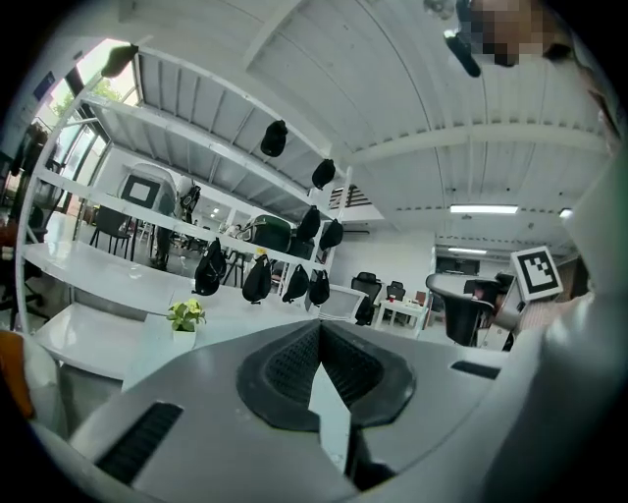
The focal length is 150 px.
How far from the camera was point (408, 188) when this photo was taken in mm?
2519

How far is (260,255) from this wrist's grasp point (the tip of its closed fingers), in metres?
0.760

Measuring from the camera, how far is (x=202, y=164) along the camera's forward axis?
29.88 inches

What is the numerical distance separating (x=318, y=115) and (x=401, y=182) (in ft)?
6.164

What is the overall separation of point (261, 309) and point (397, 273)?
162.39 inches

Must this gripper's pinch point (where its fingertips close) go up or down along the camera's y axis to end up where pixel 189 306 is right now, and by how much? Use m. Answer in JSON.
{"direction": "down", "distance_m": 0.108}

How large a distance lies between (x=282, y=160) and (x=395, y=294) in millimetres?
3723

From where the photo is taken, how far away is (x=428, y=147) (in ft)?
4.496

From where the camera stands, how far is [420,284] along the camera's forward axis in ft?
11.701

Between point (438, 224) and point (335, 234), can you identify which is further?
point (438, 224)

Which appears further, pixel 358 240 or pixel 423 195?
pixel 358 240

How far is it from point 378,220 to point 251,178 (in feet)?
12.498

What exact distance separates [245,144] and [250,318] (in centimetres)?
137.6

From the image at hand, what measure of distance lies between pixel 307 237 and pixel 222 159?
70.6 centimetres

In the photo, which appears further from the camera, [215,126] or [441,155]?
[441,155]

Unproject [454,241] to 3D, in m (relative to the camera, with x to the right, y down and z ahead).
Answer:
(4.388, -0.271, 3.683)

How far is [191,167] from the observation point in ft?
2.632

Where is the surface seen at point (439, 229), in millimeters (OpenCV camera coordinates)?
(3563, -591, 3562)

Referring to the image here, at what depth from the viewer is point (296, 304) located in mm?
1485

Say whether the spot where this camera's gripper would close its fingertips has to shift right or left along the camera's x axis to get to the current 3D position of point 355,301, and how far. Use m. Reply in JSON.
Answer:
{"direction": "right", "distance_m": 0.355}

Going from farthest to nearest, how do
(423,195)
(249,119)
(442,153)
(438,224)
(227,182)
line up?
(438,224)
(423,195)
(442,153)
(227,182)
(249,119)

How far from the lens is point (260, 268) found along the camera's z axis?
75.7cm

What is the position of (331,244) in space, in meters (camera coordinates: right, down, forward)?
(0.113, -0.043, 1.116)

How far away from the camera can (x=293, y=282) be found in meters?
0.887

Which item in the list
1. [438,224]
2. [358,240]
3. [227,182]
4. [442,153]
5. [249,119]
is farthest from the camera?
[358,240]

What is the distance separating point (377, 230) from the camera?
4646 millimetres

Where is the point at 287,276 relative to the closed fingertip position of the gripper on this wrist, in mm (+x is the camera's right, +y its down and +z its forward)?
(-314, 229, 1413)
